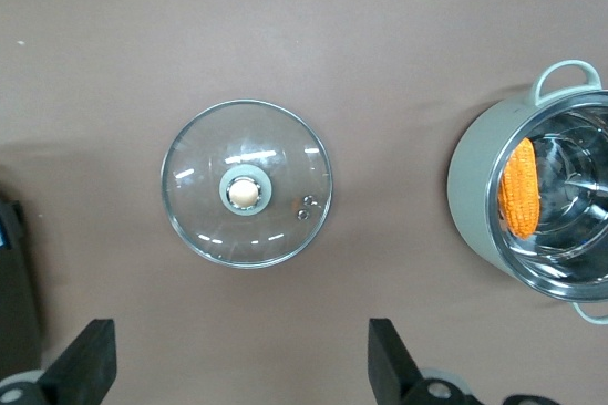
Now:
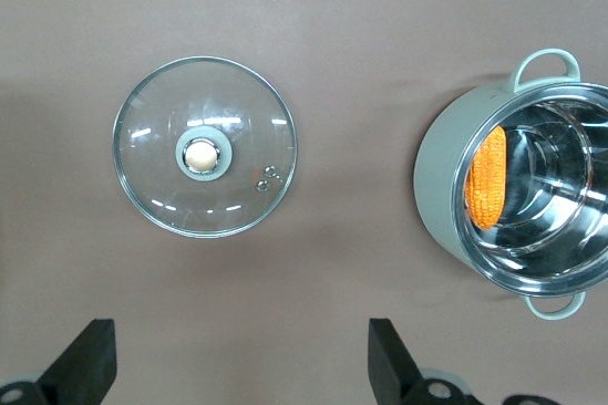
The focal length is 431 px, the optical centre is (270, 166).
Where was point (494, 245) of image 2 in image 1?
[534, 252]
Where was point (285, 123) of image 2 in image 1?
[318, 154]
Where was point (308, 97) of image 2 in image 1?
[337, 127]
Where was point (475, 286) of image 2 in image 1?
[521, 294]
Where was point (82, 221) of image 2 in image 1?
[139, 261]
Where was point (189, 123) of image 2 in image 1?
[228, 160]
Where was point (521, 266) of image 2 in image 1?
[563, 272]
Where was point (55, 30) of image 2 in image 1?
[103, 91]
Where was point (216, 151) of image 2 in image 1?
[257, 186]
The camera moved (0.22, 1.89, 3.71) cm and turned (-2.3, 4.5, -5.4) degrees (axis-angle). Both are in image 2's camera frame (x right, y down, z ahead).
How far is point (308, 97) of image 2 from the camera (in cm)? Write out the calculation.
Same point in image 1: (337, 127)
Lens distortion: small
Without the rotation = (337, 127) rotated by (2.3, -4.5, 5.4) degrees = (307, 115)
Parallax in y = 115 − 97 = 18 px
Pixels from centre = 115 − 166 = -51 px
Depth = (focal length × move down − pixels from centre × move ahead) ÷ parallax = (431 × 1.89 − (-51) × 3.71) ÷ 18 = (814.59 − (-189.21)) ÷ 18 = 1003.8 ÷ 18 = 55.8 cm
